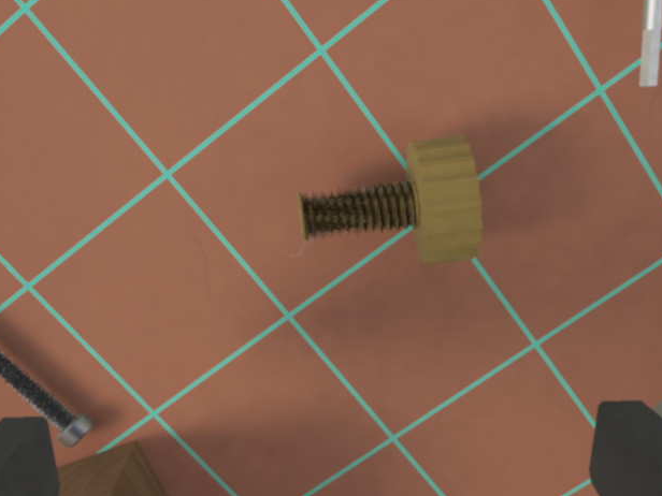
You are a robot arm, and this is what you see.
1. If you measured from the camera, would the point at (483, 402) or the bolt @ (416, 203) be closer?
The bolt @ (416, 203)
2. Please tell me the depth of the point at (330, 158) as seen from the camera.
Roughly 12.5 cm
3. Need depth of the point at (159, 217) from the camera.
Roughly 12.8 cm
